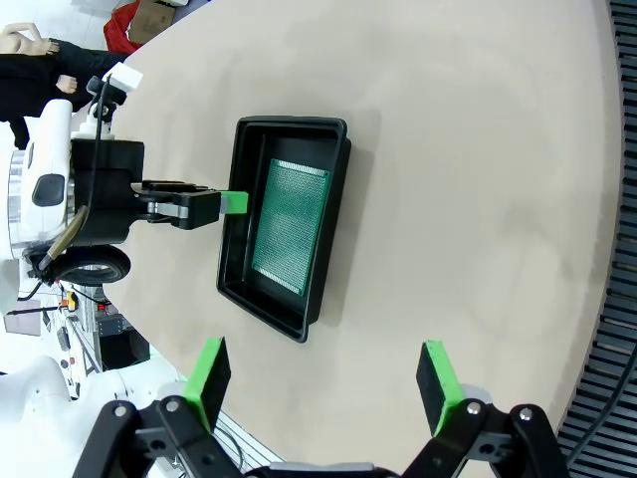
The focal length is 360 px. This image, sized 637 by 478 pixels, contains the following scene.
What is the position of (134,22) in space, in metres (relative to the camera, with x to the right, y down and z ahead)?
(-1.425, -1.741, 2.090)

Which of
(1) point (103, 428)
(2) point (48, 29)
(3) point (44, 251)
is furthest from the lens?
(2) point (48, 29)

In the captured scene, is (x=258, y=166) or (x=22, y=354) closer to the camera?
(x=258, y=166)

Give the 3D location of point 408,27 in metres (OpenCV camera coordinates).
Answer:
(0.074, -0.184, 0.251)

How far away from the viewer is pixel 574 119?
0.590 feet

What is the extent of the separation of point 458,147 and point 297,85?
0.596ft

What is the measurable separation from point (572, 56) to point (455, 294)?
0.19 metres

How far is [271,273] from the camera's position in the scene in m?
0.37

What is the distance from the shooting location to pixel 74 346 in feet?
5.40

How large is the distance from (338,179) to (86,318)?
5.953 ft

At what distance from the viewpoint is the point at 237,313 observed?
41.1cm

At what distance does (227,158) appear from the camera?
0.41m

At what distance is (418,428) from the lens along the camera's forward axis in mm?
264

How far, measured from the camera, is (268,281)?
372 millimetres

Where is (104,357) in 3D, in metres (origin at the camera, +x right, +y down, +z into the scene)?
(-1.623, 0.819, 2.254)

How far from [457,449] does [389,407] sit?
230 millimetres

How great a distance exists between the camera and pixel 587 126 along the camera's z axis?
0.17 metres

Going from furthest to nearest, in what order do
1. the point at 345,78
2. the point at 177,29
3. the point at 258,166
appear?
1. the point at 177,29
2. the point at 258,166
3. the point at 345,78

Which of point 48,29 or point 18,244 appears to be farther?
point 48,29

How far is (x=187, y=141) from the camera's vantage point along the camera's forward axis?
47.8 cm

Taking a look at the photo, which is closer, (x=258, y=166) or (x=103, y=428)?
(x=103, y=428)

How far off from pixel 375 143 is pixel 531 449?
0.830ft

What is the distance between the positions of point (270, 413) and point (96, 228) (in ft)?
0.92
